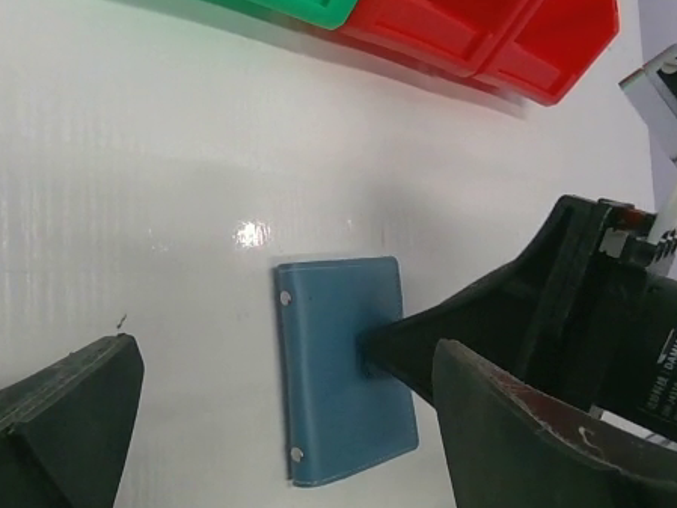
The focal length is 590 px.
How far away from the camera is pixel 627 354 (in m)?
0.209

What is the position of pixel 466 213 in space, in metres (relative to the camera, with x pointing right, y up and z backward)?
(0.086, 0.028, -0.407)

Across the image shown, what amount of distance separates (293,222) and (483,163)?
193mm

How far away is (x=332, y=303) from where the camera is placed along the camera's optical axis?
28.3 cm

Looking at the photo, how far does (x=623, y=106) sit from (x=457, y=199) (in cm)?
37.6

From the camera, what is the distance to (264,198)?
0.279 metres

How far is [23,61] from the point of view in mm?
205

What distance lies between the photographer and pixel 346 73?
33.0 cm

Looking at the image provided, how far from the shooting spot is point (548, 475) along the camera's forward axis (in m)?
0.077

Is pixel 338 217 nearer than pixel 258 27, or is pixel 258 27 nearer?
pixel 258 27

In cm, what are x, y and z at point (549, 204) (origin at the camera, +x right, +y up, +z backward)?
(17.6, 4.2, -50.7)

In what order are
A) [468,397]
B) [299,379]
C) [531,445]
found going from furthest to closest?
1. [299,379]
2. [468,397]
3. [531,445]

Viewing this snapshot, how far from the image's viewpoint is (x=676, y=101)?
0.657 feet

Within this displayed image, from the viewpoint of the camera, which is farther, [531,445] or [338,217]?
[338,217]

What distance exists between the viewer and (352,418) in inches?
11.13

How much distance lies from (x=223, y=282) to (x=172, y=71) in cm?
9.3

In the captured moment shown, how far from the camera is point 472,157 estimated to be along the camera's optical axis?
1.376 ft

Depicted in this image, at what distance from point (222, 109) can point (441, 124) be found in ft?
0.577

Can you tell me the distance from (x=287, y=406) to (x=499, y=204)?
24.4 cm

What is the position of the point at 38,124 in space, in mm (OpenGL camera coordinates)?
(-108, 47, -206)

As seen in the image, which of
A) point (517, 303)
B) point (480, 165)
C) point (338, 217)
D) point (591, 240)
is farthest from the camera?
point (480, 165)

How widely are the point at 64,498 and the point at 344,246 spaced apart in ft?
0.747

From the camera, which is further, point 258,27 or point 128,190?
point 258,27
